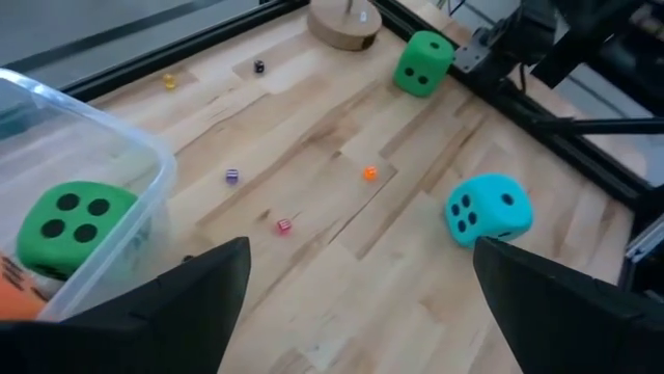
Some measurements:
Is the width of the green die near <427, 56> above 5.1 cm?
yes
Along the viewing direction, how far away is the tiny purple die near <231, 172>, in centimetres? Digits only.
42.8
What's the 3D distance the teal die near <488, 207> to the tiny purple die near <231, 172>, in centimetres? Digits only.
32.7
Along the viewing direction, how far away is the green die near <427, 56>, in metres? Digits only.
0.548
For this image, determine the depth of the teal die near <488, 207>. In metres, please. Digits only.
0.421
